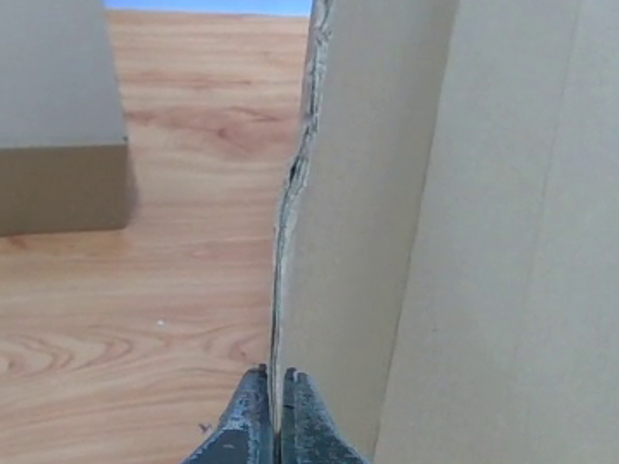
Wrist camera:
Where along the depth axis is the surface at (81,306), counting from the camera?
37.4 centimeters
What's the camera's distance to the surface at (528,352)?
33.8 centimeters
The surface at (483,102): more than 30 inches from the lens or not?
No
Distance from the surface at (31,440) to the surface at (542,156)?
25.9 centimeters
